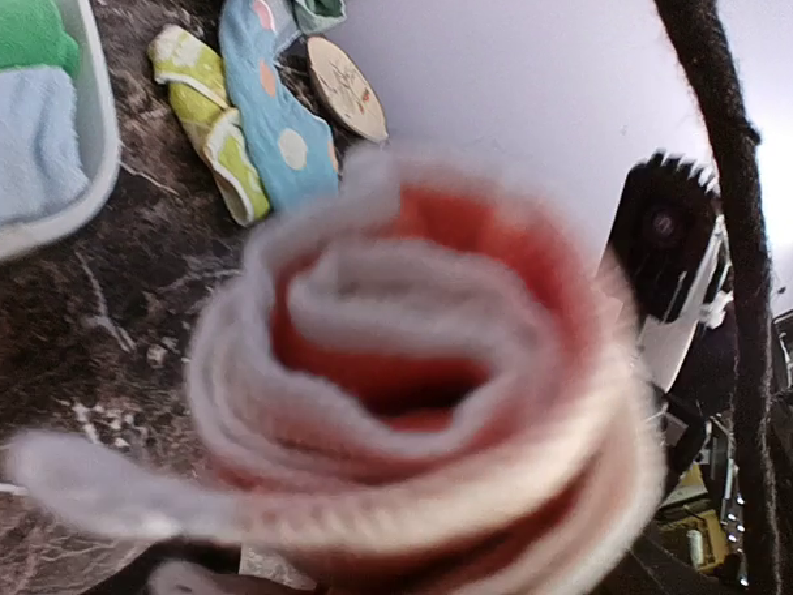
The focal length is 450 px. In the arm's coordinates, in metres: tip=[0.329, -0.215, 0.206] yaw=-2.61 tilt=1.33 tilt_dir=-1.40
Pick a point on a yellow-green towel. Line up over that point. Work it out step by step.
Yellow-green towel: pixel (187, 65)
Going straight down, the gripper lands at: (97, 530)
Gap right in the picture: about -0.091 m (measured in the arm's xy plane; from this camera angle, the point appears right of the landing spot)
Gap up in the picture: about 0.353 m
Picture right, in the arm's axes = (cos(yaw), sin(yaw)) = (cos(-2.61), sin(-2.61)) = (-0.862, -0.507)
Picture up, in the arm's axes = (-sin(yaw), cos(yaw)) = (0.507, -0.862)
Move = gap right * picture right + gap up * picture up = -0.091 * (-0.862, -0.507) + 0.353 * (0.507, -0.862) = (0.257, -0.258) m
Goal = tip + move = (0.329, -0.215) + (0.257, -0.258) = (0.586, -0.473) m
Length of the move = sqrt(0.257^2 + (-0.258)^2) = 0.364 m
Lined up before the move (within 0.02 m)? 0.364 >= 0.02, so no
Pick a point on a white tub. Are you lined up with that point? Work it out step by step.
White tub: pixel (97, 131)
Going straight down, the gripper lands at: (97, 530)
Gap right in the picture: about -0.103 m
Gap up in the picture: about 0.163 m
Picture right, in the arm's axes = (cos(yaw), sin(yaw)) = (cos(-2.61), sin(-2.61)) = (-0.862, -0.507)
Picture up, in the arm's axes = (-sin(yaw), cos(yaw)) = (0.507, -0.862)
Move = gap right * picture right + gap up * picture up = -0.103 * (-0.862, -0.507) + 0.163 * (0.507, -0.862) = (0.171, -0.088) m
Goal = tip + move = (0.329, -0.215) + (0.171, -0.088) = (0.500, -0.303) m
Length of the move = sqrt(0.171^2 + (-0.088)^2) = 0.192 m
Lined up (within 0.02 m)? 0.192 >= 0.02, so no
